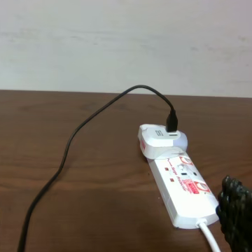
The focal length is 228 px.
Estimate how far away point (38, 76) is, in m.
0.586
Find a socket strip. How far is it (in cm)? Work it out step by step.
Location: (180, 181)
Endpoints: (162, 199), (204, 181)
Span in the image = √((204 − 162)² + (199 − 181)²) = 46 px
Physical span ≈ 6.2 cm
Depth = focal length × physical span / span in the image = 228 × 6.2 / 46 = 30.7 cm
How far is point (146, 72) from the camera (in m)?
0.600
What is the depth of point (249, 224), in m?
0.079
